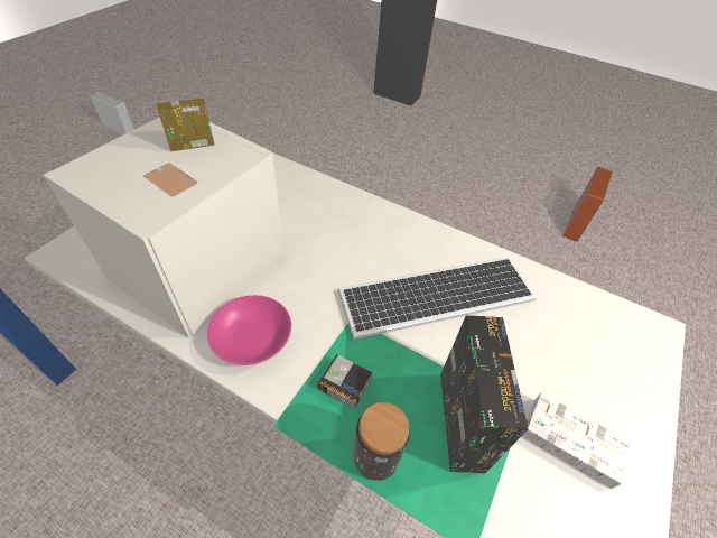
### Estimate depth: the card located at column 170, row 179. Round it. Write numbers in words.
Seventy-five centimetres

### closer one? pixel column 504, row 281 / the box located at column 186, row 124
The box located at column 186, row 124

### Is pixel column 513, row 463 more distant from the camera than 100 centimetres?
No

